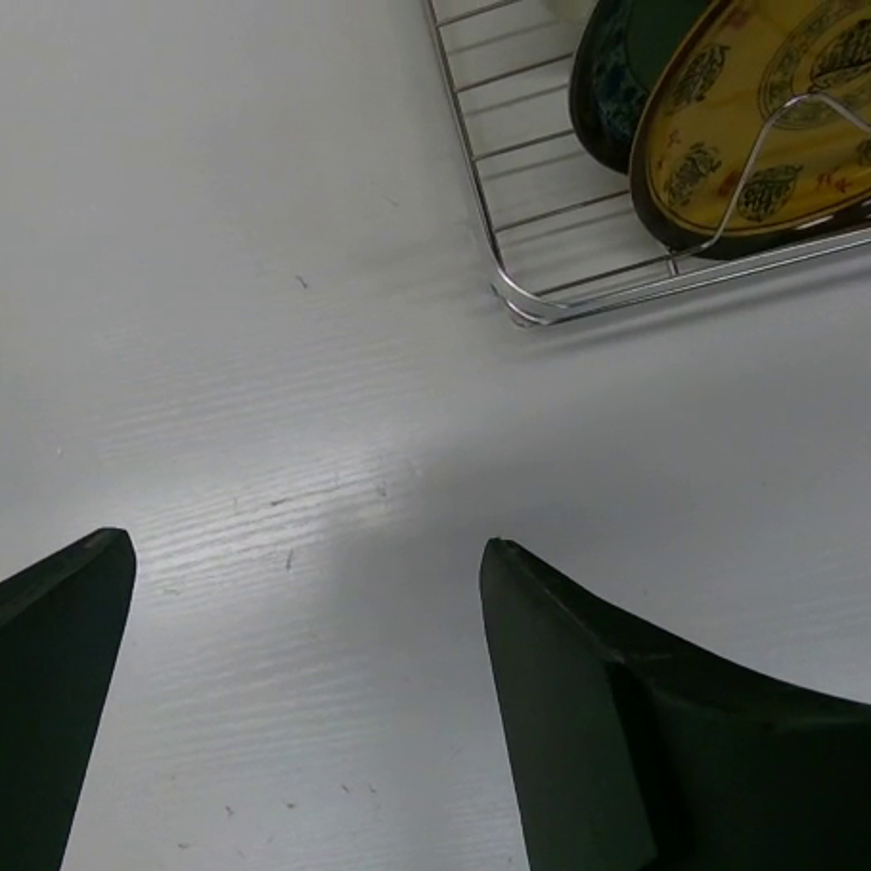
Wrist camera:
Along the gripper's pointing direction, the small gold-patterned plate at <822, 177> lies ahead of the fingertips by 177mm.
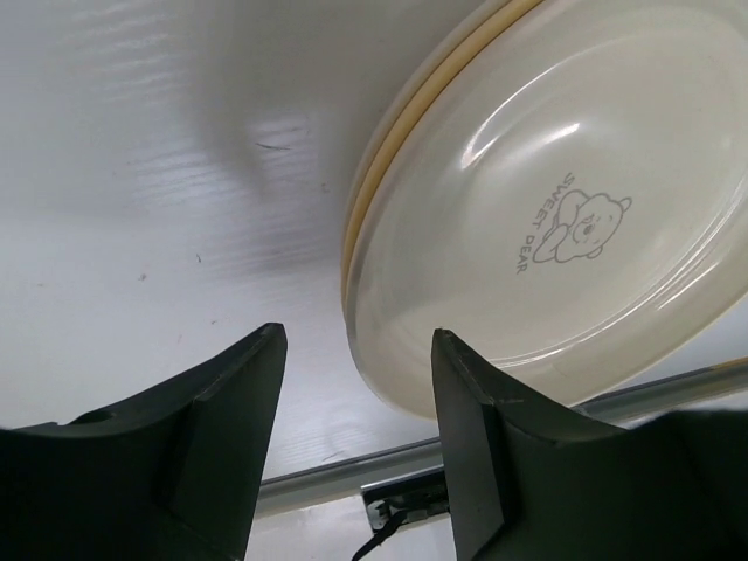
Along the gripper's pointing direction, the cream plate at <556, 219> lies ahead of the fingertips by 52mm.
